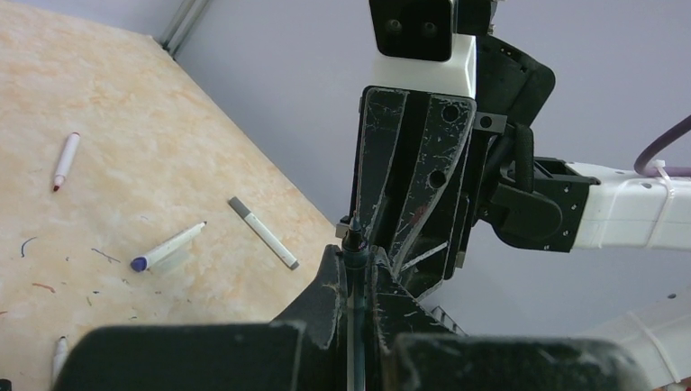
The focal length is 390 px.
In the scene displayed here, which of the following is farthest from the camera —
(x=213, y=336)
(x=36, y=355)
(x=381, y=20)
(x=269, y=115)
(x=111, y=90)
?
(x=269, y=115)

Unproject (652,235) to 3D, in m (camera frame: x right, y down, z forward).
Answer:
(0.232, 0.030, 0.283)

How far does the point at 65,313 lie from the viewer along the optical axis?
0.916 feet

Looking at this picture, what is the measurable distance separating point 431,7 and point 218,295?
12.77 inches

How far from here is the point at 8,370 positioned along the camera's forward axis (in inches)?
9.28

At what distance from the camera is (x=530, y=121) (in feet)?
0.89

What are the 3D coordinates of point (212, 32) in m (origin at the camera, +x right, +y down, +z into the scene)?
(-0.257, -0.314, 0.765)

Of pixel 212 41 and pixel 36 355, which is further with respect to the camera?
pixel 212 41

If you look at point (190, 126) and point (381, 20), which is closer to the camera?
point (381, 20)

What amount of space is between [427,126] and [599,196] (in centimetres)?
16.6

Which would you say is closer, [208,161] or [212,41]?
[208,161]

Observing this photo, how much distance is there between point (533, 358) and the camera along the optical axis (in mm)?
31

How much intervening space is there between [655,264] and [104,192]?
77.6 cm

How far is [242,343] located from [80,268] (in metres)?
0.35

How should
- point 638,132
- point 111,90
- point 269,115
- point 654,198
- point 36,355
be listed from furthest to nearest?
point 269,115 → point 638,132 → point 111,90 → point 654,198 → point 36,355

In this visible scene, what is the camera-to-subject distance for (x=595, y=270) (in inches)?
24.99

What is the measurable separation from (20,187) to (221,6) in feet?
1.80

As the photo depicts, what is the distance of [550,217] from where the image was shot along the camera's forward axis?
0.26 metres

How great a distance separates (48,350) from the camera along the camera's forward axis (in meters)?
0.26

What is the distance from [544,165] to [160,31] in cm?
73.2

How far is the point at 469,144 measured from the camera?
0.21m

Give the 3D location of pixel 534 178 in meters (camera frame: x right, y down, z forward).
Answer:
(0.134, -0.012, 0.270)

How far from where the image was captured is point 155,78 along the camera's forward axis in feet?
2.01
